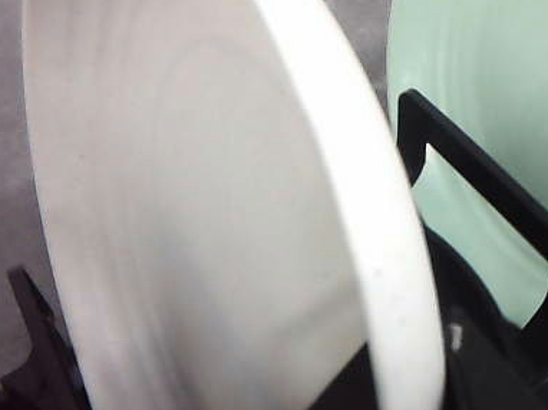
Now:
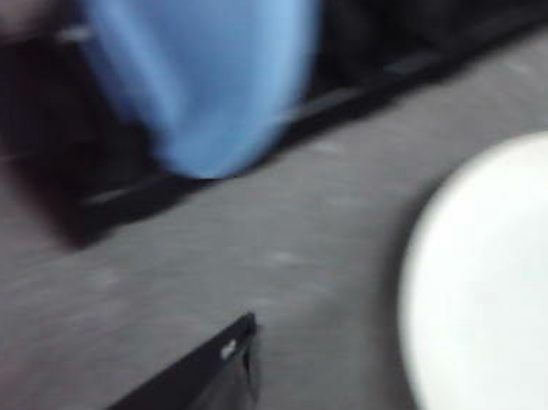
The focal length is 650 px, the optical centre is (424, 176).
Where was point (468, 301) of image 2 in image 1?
out of view
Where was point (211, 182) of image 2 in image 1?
out of view
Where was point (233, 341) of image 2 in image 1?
on the gripper
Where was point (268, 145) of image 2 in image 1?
out of view
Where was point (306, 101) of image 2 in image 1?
out of view
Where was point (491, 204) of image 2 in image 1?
out of view
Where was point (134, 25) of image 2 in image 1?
out of view
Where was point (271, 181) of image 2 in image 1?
out of view
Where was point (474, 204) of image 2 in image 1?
out of view
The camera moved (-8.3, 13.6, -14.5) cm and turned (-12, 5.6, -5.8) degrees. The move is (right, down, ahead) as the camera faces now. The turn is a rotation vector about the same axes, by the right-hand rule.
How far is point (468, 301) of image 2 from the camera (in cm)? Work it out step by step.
Same point in image 1: out of view, so can't triangulate
Estimated depth ≈ 30.9 cm
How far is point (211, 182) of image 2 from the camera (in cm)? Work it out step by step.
Same point in image 1: out of view, so can't triangulate
Estimated depth ≈ 32.7 cm
